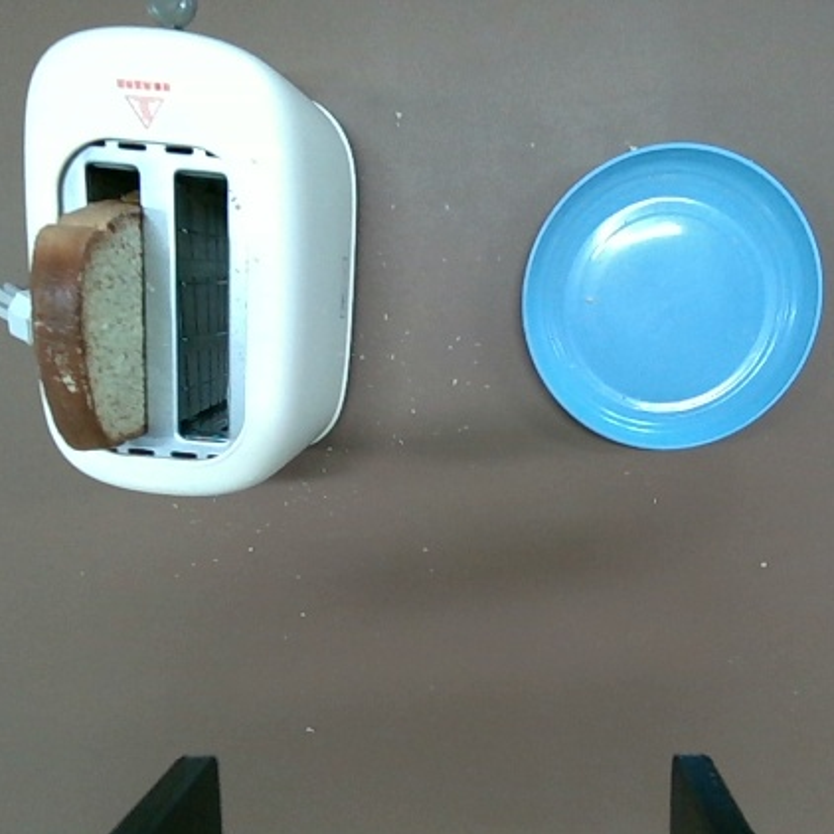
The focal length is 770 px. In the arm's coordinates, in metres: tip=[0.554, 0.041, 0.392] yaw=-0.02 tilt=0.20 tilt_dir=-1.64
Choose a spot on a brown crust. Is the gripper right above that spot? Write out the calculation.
Brown crust: pixel (66, 246)
Spot straight below the gripper: (487, 410)
Gap right in the picture: about -0.162 m
Gap up in the picture: about 0.114 m
Picture right, in the arm's axes = (cos(yaw), sin(yaw)) = (cos(-0.02), sin(-0.02)) = (1.000, -0.020)
Picture up, in the arm's axes = (-sin(yaw), cos(yaw)) = (0.020, 1.000)
Move = gap right * picture right + gap up * picture up = -0.162 * (1.000, -0.020) + 0.114 * (0.020, 1.000) = (-0.160, 0.117) m
Target = tip + move = (0.554, 0.041) + (-0.160, 0.117) = (0.394, 0.158) m
Distance to move = sqrt((-0.160)^2 + 0.117^2) = 0.198 m
Lined up (within 0.02 m)? 0.198 >= 0.02, so no
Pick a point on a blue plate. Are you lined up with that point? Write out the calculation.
Blue plate: pixel (672, 301)
Spot straight below the gripper: (487, 410)
Gap right in the picture: about 0.129 m
Gap up in the picture: about 0.074 m
Picture right, in the arm's axes = (cos(yaw), sin(yaw)) = (cos(-0.02), sin(-0.02)) = (1.000, -0.020)
Picture up, in the arm's axes = (-sin(yaw), cos(yaw)) = (0.020, 1.000)
Move = gap right * picture right + gap up * picture up = 0.129 * (1.000, -0.020) + 0.074 * (0.020, 1.000) = (0.130, 0.071) m
Target = tip + move = (0.554, 0.041) + (0.130, 0.071) = (0.684, 0.112) m
Distance to move = sqrt(0.130^2 + 0.071^2) = 0.148 m
Lined up (within 0.02 m)? 0.148 >= 0.02, so no
